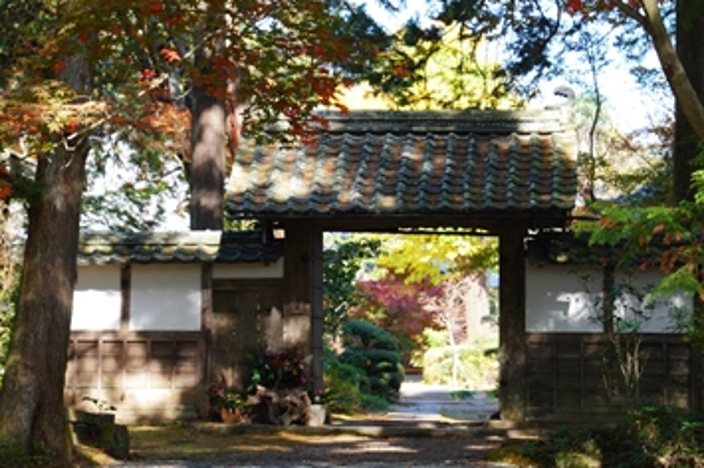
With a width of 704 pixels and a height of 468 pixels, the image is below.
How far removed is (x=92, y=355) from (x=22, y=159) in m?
6.89

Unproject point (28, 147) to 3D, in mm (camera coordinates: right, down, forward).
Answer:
(-2198, -587, 9321)

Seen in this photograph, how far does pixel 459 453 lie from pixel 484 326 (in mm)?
23425

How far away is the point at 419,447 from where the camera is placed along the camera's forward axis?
590 inches

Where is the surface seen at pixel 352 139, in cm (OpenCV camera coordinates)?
(0, -124, 1792)

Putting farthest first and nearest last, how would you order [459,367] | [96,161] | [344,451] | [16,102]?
[459,367]
[96,161]
[344,451]
[16,102]

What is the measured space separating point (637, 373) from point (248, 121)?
6.55 m

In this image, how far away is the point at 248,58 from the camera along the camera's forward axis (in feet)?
31.8

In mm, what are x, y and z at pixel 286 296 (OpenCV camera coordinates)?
(-838, 802, 17475)

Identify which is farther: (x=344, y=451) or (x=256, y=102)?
(x=344, y=451)

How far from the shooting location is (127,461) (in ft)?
42.5

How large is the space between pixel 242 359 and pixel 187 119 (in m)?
8.47

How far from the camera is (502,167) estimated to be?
16.9 m

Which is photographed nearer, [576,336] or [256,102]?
[256,102]

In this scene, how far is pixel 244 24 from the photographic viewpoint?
969 cm

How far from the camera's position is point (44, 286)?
10318mm

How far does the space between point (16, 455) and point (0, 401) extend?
1.75ft

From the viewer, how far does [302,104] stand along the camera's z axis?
34.1 ft

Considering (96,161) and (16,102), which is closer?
(16,102)

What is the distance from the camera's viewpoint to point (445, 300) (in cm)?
3198

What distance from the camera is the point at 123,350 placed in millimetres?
17618

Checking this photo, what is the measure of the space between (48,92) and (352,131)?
9063 millimetres

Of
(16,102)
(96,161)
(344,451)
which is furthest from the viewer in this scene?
(96,161)
